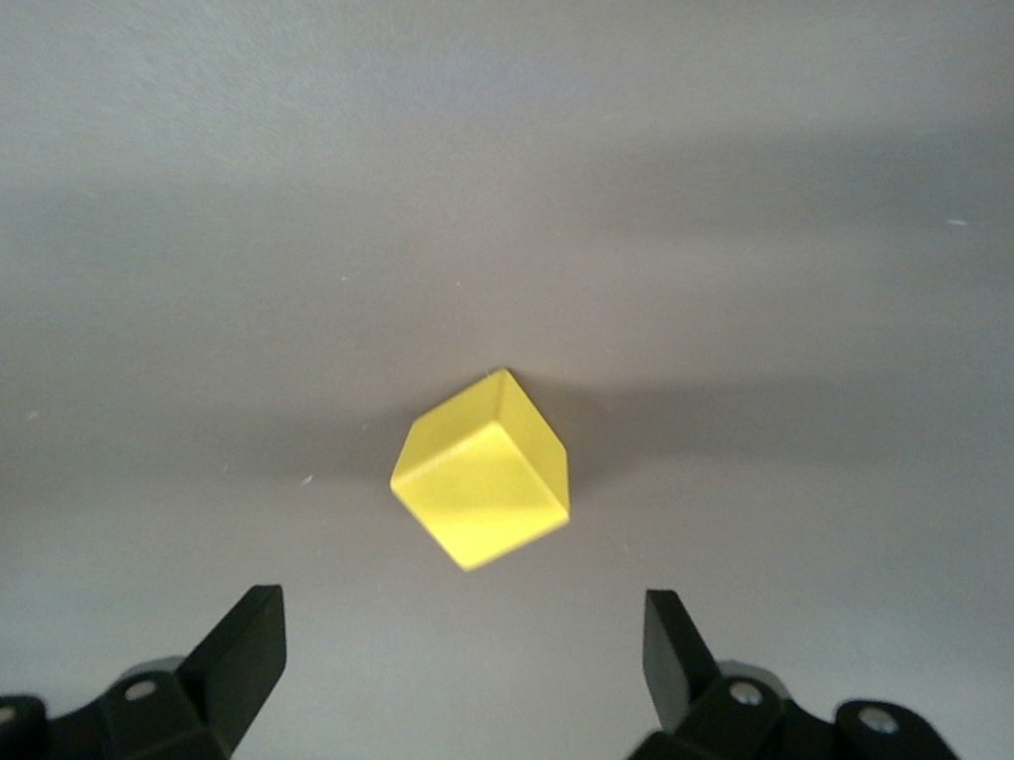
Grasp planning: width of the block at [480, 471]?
The width of the block at [480, 471] is 6.5 centimeters.
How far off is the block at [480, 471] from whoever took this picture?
The distance between the lens and the block at [480, 471] is 22.0 centimeters.
